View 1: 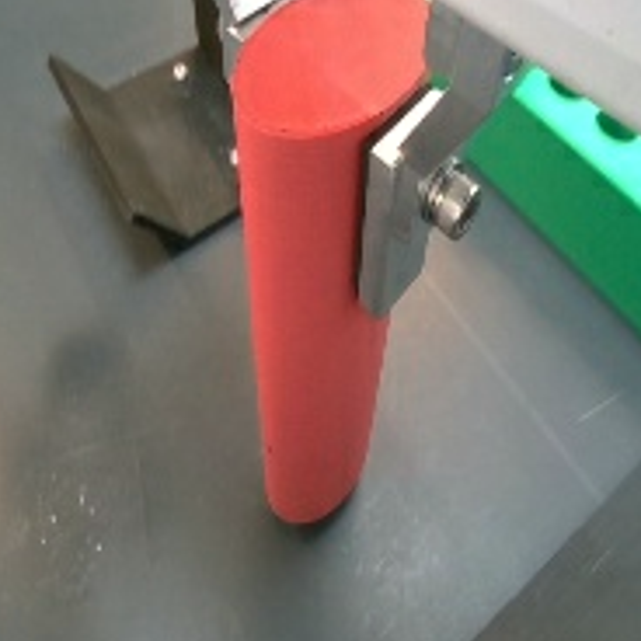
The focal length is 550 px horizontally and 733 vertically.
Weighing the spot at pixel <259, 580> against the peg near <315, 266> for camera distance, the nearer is the peg near <315, 266>.
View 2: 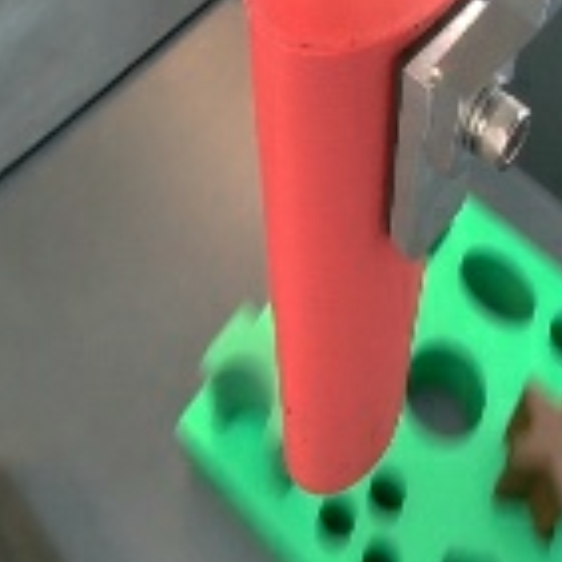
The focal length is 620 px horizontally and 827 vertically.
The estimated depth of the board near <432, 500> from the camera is 35.8 centimeters.
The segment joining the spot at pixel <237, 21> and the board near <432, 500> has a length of 40.3 centimeters.
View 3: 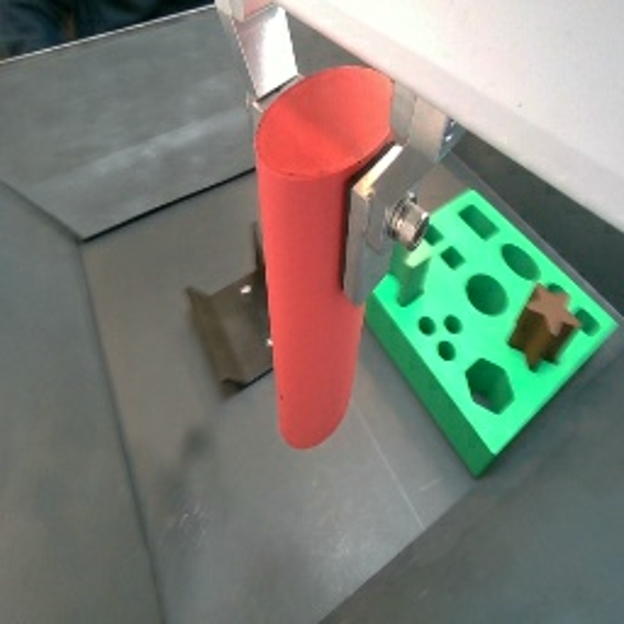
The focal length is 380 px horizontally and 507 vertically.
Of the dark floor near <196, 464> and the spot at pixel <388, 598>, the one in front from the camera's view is the spot at pixel <388, 598>.
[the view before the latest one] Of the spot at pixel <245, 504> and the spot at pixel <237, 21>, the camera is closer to the spot at pixel <245, 504>.
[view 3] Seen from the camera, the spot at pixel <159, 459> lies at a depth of 41.8 centimeters.
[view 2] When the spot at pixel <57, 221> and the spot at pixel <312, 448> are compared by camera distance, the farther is the spot at pixel <57, 221>.
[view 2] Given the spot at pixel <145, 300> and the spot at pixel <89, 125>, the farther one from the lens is the spot at pixel <89, 125>.
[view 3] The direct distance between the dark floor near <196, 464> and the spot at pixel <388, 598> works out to 22.0 centimeters.
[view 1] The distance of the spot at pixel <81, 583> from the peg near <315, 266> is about 15.7 centimeters.
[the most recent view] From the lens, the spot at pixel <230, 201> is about 62.3 centimeters away.
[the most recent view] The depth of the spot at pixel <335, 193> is 11.4 centimeters.
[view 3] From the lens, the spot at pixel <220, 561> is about 37.2 centimeters away.
